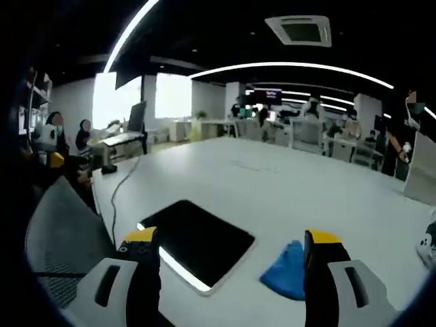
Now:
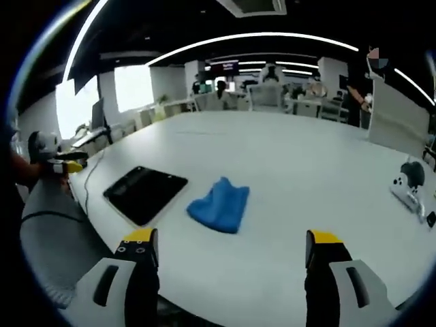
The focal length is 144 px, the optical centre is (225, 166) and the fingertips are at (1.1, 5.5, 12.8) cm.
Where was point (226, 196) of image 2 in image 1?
[302, 263]
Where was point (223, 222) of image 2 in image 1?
[299, 290]
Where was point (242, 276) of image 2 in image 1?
out of view
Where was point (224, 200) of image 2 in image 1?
[301, 267]
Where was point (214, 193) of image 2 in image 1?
[290, 259]
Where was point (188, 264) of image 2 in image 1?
out of view
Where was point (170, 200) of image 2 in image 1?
[237, 261]
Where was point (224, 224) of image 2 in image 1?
[300, 292]
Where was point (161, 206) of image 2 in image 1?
[227, 268]
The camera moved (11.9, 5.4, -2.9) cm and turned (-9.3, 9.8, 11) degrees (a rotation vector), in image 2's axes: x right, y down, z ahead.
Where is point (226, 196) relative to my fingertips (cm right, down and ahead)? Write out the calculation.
Same point in image 1: (302, 263)
Lens distortion: too large to triangulate
Depth ~ 25.2 cm
Right of the camera = (x - centre x) * depth / focal length = (226 - 225) * 25.2 / 144 = 0.2 cm
Down from the camera = (y - centre y) * depth / focal length = (196 - 166) * 25.2 / 144 = 5.2 cm
Offset = (right, down, depth) - fingertips = (0.2, 5.2, 25.2) - (1.1, 5.5, 12.8) = (-0.9, -0.3, 12.4) cm
Between the fingers? no
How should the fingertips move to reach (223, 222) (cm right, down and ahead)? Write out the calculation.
Same point in image 1: (299, 290)
Lens distortion: too large to triangulate
Depth ~ 20.8 cm
Right of the camera ~ -0.4 cm
Down from the camera ~ 8.5 cm
Offset = (right, down, depth) - fingertips = (-0.4, 8.5, 20.8) - (1.1, 5.5, 12.8) = (-1.5, 3.0, 8.0) cm
Between the fingers? no
